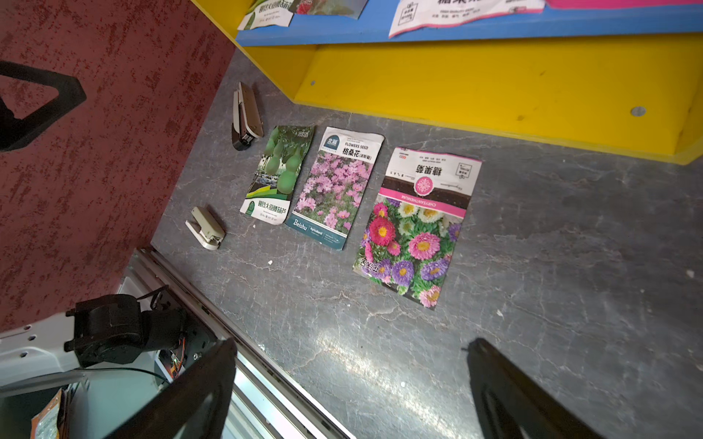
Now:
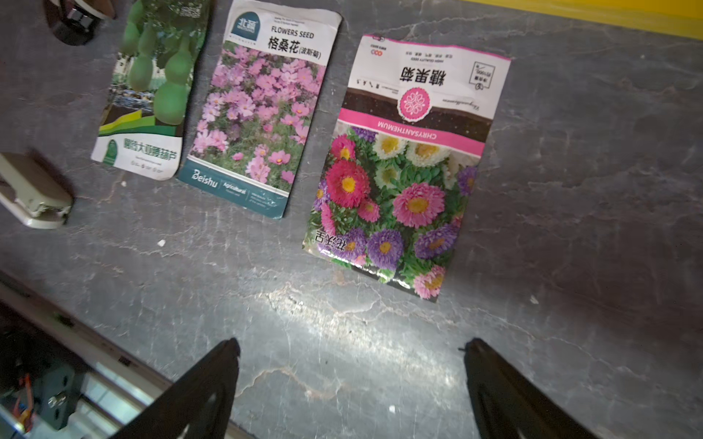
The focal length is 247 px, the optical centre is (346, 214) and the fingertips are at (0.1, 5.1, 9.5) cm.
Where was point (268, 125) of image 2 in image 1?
[339, 196]
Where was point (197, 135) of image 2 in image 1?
[299, 200]
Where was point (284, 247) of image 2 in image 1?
[341, 268]
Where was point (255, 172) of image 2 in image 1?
[329, 222]
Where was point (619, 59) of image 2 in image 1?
[549, 162]
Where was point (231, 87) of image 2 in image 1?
[320, 174]
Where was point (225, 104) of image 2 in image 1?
[316, 183]
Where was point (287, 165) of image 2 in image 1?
[347, 218]
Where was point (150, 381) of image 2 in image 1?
[250, 352]
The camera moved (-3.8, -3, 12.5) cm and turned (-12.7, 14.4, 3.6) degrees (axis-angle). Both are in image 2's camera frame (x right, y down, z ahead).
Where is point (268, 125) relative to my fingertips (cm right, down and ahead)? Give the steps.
In image 1: (339, 196)
Lens distortion: small, but non-square pixels can throw off triangulation
Depth ≈ 21.7 cm
Right of the camera ≈ -6.9 cm
Down from the camera ≈ -7.3 cm
From the fingertips = (right, down, depth) - fingertips = (-6.9, -7.3, 21.7) - (0.1, 5.1, 9.5) = (-7.0, -12.4, 12.2) cm
Would the fingertips close on that exact spot? no
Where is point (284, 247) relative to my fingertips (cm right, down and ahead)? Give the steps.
In image 1: (341, 268)
Lens distortion: small, but non-square pixels can throw off triangulation
Depth ≈ 21.4 cm
Right of the camera ≈ -5.4 cm
Down from the camera ≈ 2.6 cm
From the fingertips = (right, down, depth) - fingertips = (-5.4, 2.6, 21.4) - (0.1, 5.1, 9.5) = (-5.5, -2.5, 11.9) cm
Would the fingertips close on that exact spot? no
